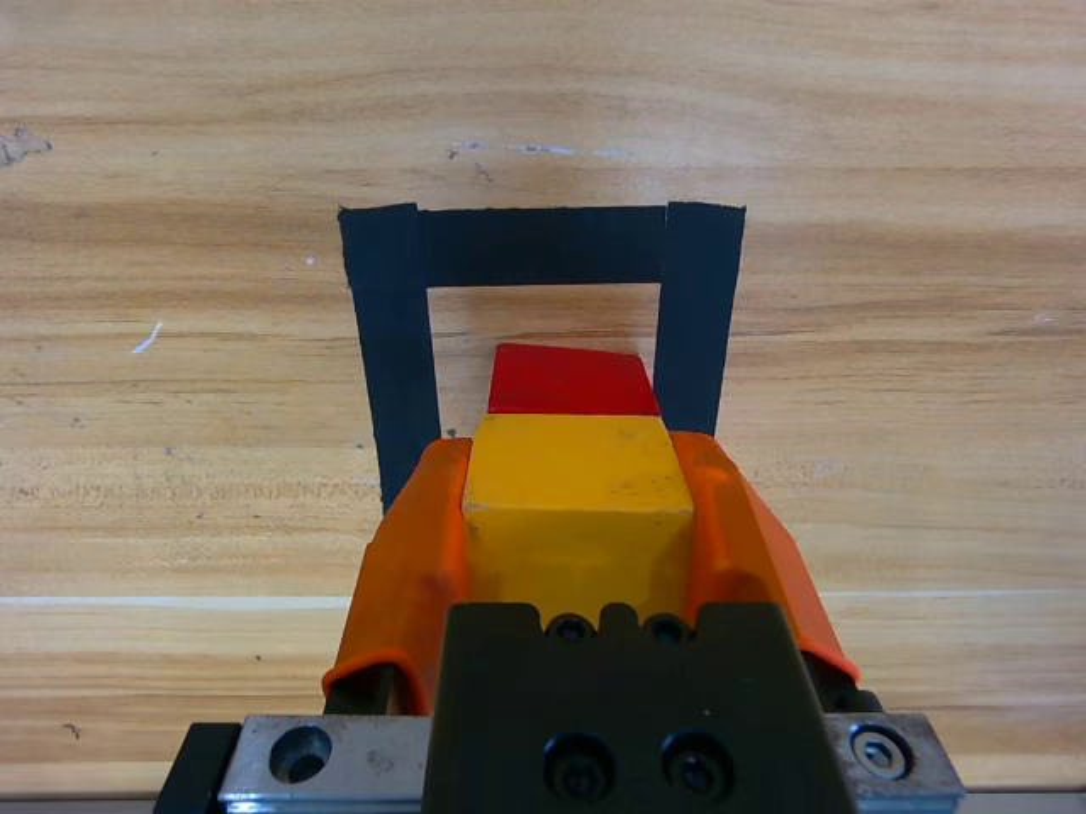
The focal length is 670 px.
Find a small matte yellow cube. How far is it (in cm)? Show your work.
Position in the image: (579, 507)
Edge pixels: (465, 518), (691, 521)
Size in pixels = sqrt((691 - 465)^2 + (521 - 518)^2) = 226 px
Physical size: about 3.9 cm
Depth = focal length * physical size / size in pixels = 670 * 3.9 / 226 = 11.6 cm
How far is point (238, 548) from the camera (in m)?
0.22
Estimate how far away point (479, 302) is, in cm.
17.9
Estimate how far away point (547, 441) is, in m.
0.13
